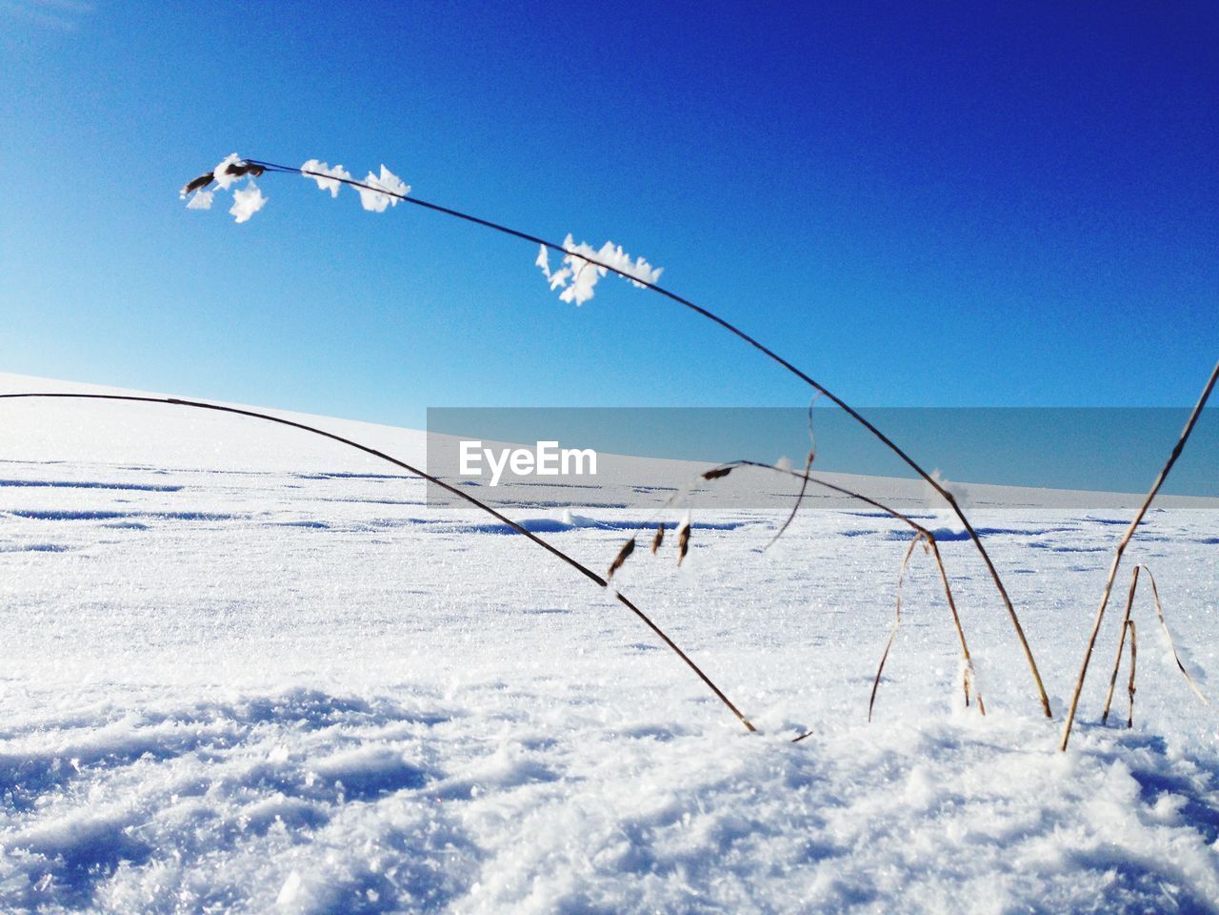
<question>what depth is the arching grass stalk near (730,330) at</question>
<answer>I'd say 35.7 cm.</answer>
